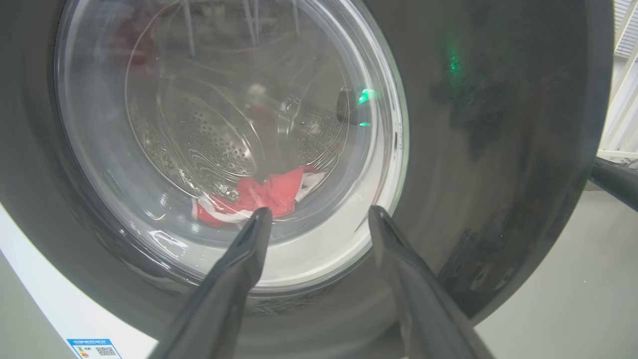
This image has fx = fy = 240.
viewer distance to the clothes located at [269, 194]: 37.5cm
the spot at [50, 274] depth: 30.4cm
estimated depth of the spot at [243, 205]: 36.8cm
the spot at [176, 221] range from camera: 32.5cm
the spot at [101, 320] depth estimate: 35.7cm
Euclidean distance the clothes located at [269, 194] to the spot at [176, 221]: 13.2cm
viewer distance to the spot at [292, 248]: 35.5cm
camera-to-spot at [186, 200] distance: 34.1cm
